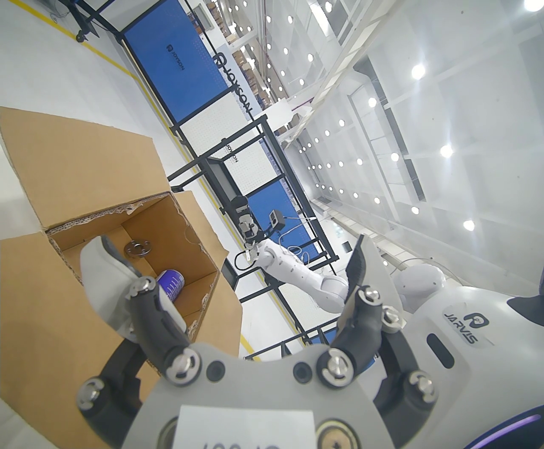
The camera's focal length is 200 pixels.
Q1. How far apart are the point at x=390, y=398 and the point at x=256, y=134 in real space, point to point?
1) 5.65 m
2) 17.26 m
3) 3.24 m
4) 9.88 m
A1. 3)

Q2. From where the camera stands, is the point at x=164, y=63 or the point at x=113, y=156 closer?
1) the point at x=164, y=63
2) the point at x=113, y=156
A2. 2)

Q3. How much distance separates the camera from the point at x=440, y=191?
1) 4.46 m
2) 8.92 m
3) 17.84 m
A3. 1)

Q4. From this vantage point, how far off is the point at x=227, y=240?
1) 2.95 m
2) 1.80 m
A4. 1)

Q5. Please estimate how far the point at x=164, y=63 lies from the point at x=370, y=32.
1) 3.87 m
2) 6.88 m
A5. 1)

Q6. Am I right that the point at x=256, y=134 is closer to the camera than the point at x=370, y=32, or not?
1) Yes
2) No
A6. 1)

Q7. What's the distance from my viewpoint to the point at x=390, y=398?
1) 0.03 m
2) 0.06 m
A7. 2)

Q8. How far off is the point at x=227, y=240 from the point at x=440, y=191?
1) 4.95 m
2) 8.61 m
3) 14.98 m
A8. 1)

